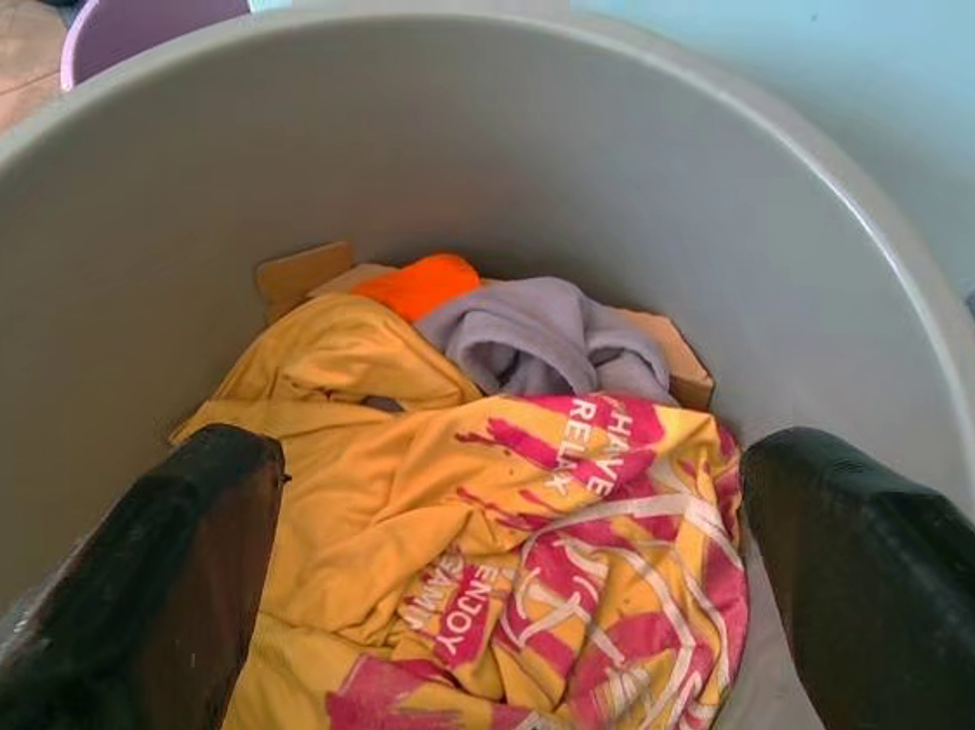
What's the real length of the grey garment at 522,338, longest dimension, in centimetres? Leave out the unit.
10.5
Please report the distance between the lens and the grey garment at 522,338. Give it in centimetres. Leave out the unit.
29.4
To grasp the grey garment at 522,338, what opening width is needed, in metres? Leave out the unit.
0.050
